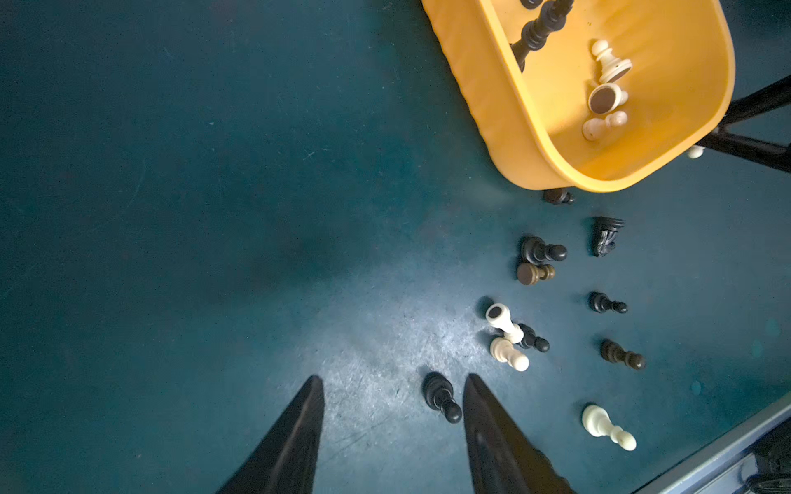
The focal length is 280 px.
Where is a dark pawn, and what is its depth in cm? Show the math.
Pixel: (438, 390)
Endpoints: (430, 372), (451, 422)
Size in the image = sqrt((451 - 430)**2 + (422 - 372)**2) = 54 px
Real size ~ 3.4 cm
Depth = focal length * real size / size in the image = 280 * 3.4 / 54 = 17.6 cm
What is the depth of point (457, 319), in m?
0.202
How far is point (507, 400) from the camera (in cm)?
21.0
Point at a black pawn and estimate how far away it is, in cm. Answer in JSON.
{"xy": [602, 304], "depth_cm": 22.2}
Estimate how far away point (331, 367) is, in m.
0.182
